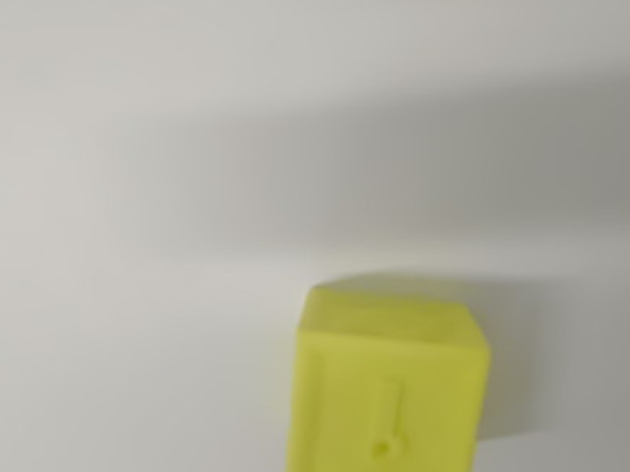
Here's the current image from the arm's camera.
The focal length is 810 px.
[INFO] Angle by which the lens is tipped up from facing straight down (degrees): 11
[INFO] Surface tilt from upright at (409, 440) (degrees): 89
